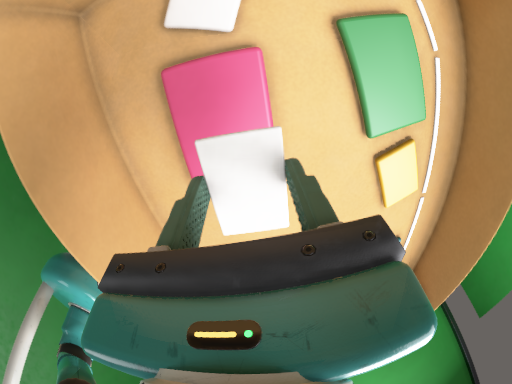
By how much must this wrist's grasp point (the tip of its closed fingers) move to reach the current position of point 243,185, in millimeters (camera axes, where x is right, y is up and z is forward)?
(-2, -5, -2)

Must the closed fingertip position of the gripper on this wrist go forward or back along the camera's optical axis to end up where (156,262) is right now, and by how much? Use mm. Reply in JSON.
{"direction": "back", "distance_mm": 87}

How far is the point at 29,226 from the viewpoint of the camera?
0.771 meters

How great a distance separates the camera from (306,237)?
63 mm

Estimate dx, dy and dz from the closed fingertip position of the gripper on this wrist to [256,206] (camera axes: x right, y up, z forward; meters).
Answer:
(0.008, -0.022, 0.009)

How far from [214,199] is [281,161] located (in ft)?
0.195

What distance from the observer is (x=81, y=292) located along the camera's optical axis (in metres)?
0.362

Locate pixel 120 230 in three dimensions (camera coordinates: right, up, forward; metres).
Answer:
(-0.192, -0.054, 0.239)

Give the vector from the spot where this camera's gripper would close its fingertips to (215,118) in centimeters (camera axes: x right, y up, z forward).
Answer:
(-4.3, 8.2, 8.7)

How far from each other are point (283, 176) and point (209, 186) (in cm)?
5.6

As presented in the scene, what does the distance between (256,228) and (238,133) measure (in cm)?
8.5

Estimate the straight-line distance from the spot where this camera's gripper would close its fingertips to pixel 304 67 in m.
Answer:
0.178

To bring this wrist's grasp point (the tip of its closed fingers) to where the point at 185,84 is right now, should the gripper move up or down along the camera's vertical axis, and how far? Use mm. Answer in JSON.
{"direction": "up", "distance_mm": 120}

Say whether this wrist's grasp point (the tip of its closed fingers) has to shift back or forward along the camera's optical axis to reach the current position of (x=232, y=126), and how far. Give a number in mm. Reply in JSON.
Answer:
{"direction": "forward", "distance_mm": 94}

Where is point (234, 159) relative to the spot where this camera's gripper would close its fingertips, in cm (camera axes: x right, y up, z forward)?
(-0.7, 1.2, -1.3)

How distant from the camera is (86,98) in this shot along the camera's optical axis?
0.190 m

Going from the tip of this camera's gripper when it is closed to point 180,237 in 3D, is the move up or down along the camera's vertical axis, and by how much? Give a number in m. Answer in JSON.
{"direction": "down", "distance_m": 0.033}

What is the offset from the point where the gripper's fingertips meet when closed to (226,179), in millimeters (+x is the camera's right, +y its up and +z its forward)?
(-14, -1, -5)

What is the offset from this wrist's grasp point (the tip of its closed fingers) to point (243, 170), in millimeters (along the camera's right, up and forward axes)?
(-1, 5, -8)

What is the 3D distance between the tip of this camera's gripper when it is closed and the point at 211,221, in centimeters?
22.0
